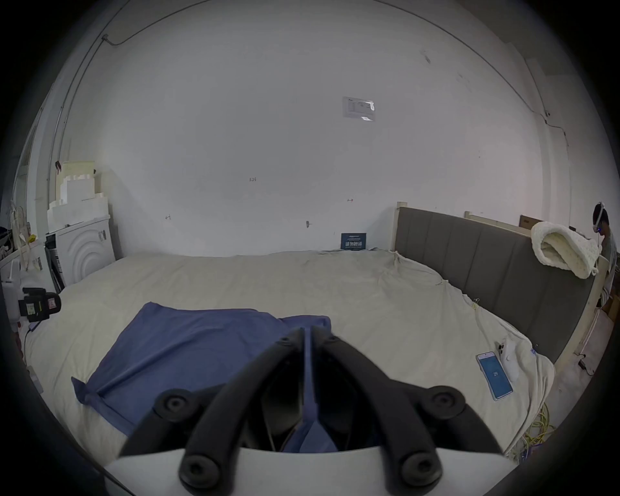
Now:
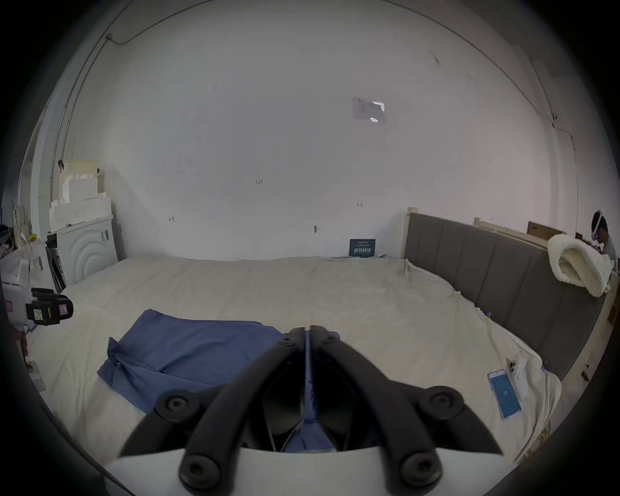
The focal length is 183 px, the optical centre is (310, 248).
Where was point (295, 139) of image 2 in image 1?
[287, 138]
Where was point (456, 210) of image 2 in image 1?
[445, 204]
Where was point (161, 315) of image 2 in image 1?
[161, 308]
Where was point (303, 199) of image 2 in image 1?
[295, 196]
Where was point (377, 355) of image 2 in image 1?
[366, 338]
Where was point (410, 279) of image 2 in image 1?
[399, 270]
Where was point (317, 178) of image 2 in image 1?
[308, 175]
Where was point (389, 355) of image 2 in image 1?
[377, 337]
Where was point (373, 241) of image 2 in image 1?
[364, 235]
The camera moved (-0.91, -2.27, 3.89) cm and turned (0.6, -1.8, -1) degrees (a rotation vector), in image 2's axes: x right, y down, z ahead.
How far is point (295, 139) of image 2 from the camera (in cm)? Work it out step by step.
Same point in image 1: (287, 138)
Lens distortion: too large to triangulate
Depth by eye ~ 95.6 cm
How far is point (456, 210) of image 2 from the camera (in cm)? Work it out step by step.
Same point in image 1: (445, 204)
Lens distortion: too large to triangulate
Depth by eye ~ 114.3 cm
